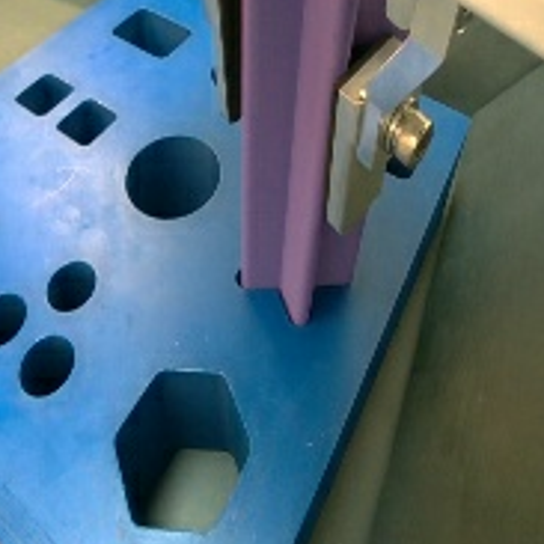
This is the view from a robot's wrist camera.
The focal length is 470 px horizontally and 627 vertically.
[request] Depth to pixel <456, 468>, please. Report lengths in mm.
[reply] I'd estimate 169 mm.
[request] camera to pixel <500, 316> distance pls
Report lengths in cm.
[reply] I'd estimate 19.2 cm.
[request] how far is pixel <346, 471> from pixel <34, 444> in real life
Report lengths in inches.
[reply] Estimated: 4.7 in.
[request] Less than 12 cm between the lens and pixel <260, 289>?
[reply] nope
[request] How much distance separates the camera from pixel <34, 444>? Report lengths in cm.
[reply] It's 15.3 cm away.
